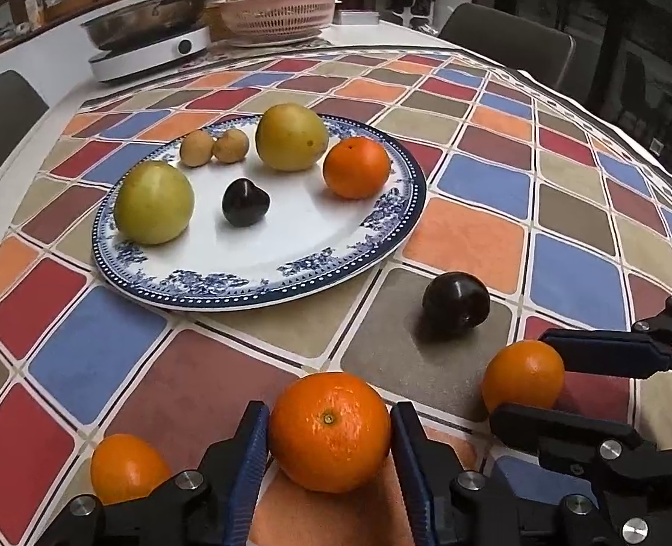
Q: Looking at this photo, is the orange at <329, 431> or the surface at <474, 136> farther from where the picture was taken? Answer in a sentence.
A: Of the orange at <329, 431> and the surface at <474, 136>, the one with the larger depth is the surface at <474, 136>.
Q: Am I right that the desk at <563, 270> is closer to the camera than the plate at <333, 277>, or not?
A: no
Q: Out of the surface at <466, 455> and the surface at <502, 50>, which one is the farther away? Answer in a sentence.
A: From the camera's viewpoint, the farther of the surface at <466, 455> and the surface at <502, 50> is the surface at <502, 50>.
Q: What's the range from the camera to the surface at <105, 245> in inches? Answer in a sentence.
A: Relative to the camera, the surface at <105, 245> sits at a depth of 7.5 in.
